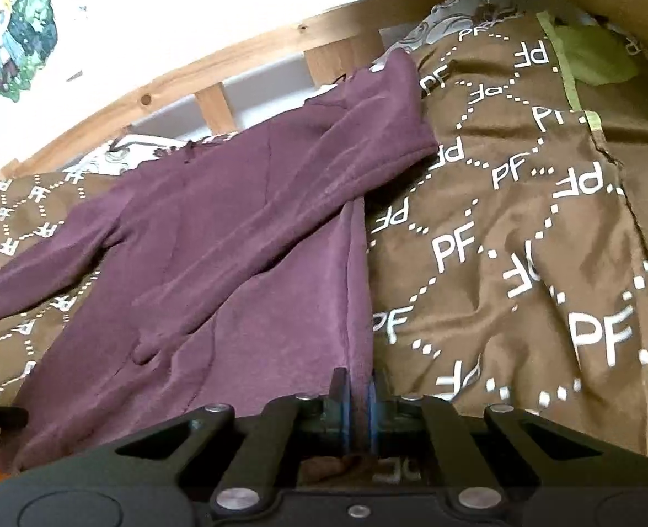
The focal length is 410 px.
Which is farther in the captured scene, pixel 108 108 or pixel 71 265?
pixel 108 108

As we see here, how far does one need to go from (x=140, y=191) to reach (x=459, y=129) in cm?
42.9

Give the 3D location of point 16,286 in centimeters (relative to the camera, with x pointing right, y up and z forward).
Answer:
(-43.0, -2.6, 45.5)

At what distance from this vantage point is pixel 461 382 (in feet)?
0.66

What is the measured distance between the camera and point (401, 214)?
326 millimetres

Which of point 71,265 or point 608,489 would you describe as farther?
point 71,265

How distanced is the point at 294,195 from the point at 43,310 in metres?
0.39

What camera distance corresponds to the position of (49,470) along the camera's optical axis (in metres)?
0.06

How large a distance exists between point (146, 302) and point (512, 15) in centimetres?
47.8

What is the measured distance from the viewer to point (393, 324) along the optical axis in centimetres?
25.5

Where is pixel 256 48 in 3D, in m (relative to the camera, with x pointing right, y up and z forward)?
(-0.110, 0.331, 0.572)

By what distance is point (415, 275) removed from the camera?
279 mm

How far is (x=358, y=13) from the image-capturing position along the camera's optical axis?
534 mm

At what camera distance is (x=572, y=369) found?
0.15 m

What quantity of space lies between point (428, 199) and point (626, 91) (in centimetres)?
21.4

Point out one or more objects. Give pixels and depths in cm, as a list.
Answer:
- green cloth [598,54]: 28.6 cm

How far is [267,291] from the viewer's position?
0.27 metres

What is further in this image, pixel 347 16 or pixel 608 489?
pixel 347 16
